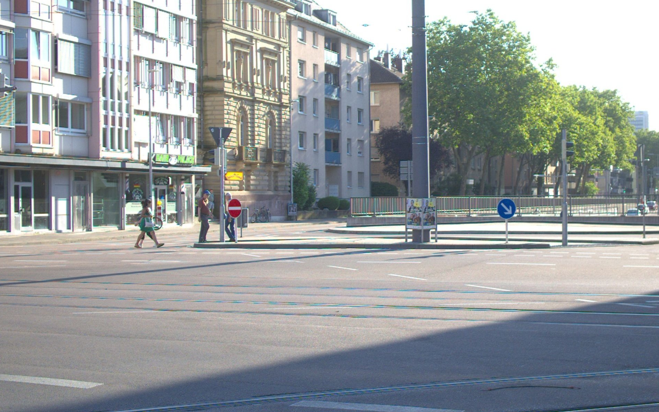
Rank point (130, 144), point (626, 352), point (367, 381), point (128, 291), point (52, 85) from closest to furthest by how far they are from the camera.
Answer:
point (367, 381)
point (626, 352)
point (128, 291)
point (52, 85)
point (130, 144)

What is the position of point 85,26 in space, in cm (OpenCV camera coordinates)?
(-1238, -907, 6010)

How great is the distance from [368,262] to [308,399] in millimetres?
17961

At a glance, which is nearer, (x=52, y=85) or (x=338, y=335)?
(x=338, y=335)

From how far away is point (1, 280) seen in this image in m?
22.6

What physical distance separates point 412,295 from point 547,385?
29.6 ft

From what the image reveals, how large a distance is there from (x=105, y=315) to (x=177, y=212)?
54572mm

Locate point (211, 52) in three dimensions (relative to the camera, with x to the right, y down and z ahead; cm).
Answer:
(-769, -999, 7745)

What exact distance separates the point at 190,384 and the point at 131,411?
1123mm

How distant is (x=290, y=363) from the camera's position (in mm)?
10764

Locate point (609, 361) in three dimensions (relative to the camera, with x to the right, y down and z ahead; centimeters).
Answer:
(257, 142, 1089)

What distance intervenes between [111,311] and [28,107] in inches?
1771

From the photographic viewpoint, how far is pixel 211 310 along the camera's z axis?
1618 centimetres

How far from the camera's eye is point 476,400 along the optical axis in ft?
29.2

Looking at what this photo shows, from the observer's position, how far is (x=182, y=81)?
69310 millimetres

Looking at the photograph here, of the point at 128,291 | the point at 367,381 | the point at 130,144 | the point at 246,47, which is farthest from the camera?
the point at 246,47

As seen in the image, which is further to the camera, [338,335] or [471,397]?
[338,335]

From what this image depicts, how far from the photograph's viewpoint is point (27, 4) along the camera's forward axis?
55361 mm

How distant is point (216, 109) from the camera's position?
77.3 metres

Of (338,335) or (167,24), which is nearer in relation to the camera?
(338,335)

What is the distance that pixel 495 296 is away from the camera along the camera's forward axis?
61.1 feet

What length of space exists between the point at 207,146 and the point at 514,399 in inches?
2538

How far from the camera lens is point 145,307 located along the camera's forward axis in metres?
16.8
